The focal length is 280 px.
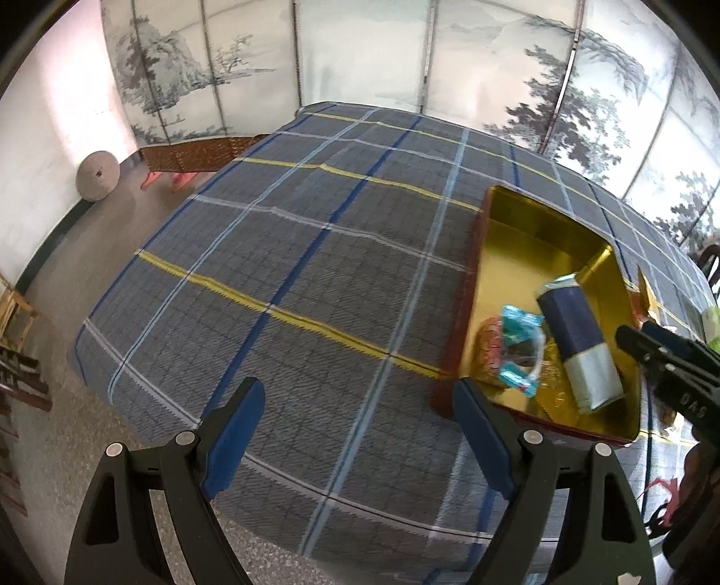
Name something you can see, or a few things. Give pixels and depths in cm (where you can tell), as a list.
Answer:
- light blue wrapped snack [518, 351]: 15.4 cm
- round stone disc [97, 176]
- plaid-covered table [293, 279]: 23.4 cm
- pink-red round snack [488, 351]: 17.5 cm
- painted folding screen [360, 54]
- gold-lined tin box [518, 234]: 27.8 cm

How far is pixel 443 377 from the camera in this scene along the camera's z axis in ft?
0.572

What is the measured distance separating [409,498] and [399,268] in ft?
0.609

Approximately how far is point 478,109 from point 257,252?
3.250ft

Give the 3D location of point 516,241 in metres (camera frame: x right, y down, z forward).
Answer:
(0.179, -0.072, 0.272)

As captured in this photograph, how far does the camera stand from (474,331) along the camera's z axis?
210mm

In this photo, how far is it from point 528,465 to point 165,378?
0.236m

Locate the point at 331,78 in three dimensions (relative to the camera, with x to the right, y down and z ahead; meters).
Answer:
(-0.107, -0.883, 0.803)

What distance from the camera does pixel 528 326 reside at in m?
0.157

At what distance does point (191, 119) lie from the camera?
1064 millimetres

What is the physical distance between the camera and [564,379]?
173 millimetres

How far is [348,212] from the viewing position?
0.940ft

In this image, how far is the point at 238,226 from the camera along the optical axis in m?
0.274

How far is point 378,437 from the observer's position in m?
0.166

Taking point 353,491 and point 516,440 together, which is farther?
point 353,491

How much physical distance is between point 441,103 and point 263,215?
932 millimetres

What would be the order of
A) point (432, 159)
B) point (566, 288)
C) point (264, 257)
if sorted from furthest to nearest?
point (432, 159), point (264, 257), point (566, 288)

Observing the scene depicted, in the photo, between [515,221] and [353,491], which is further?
[515,221]
